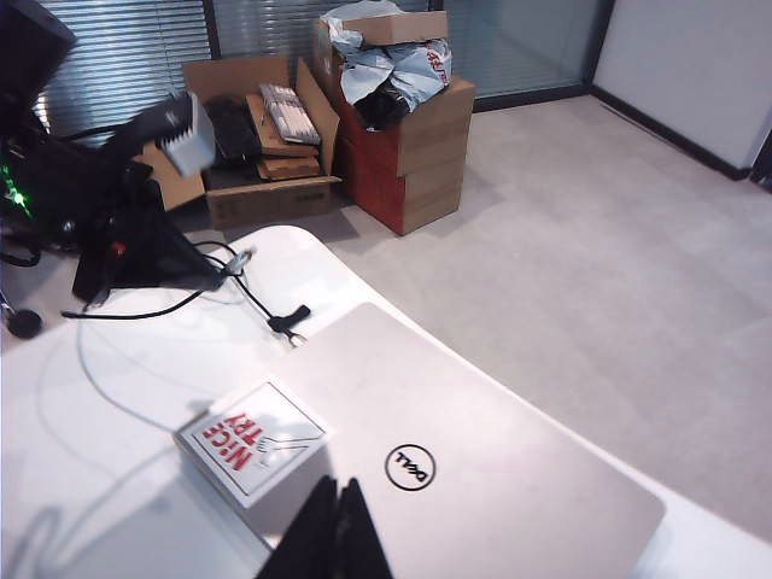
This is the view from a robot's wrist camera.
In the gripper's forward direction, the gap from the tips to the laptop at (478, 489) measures 0.218 m.
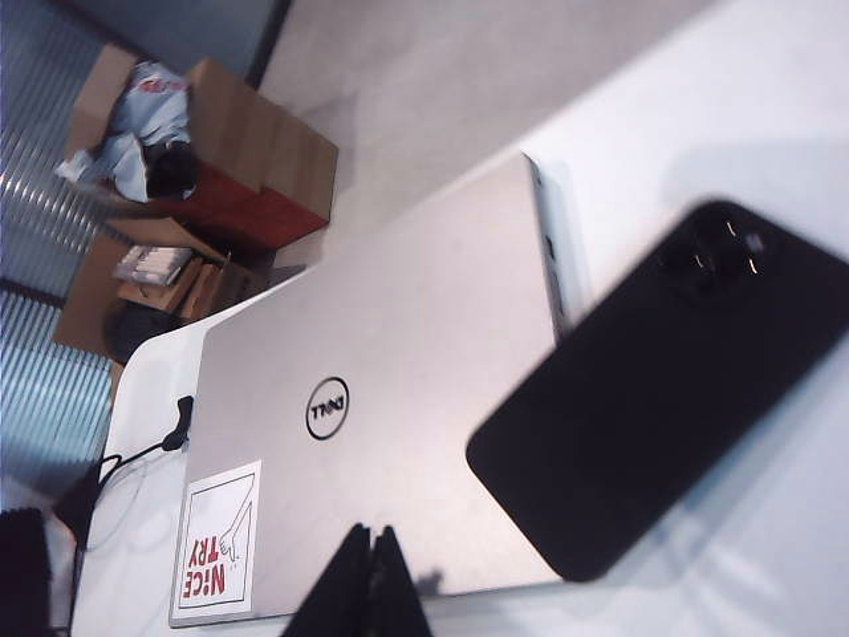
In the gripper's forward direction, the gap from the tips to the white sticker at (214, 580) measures 0.183 m.
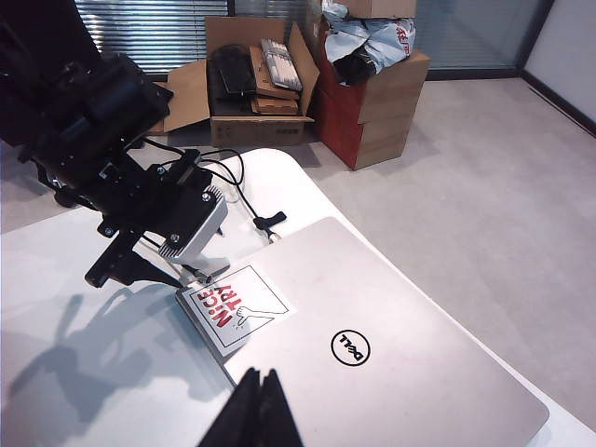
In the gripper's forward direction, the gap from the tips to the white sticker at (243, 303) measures 0.280 m.
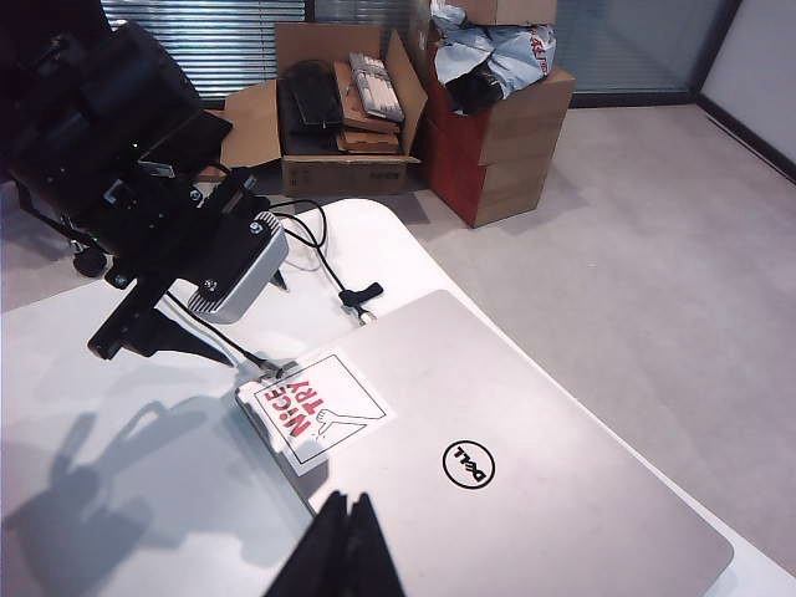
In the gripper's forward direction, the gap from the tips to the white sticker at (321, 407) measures 0.278 m.
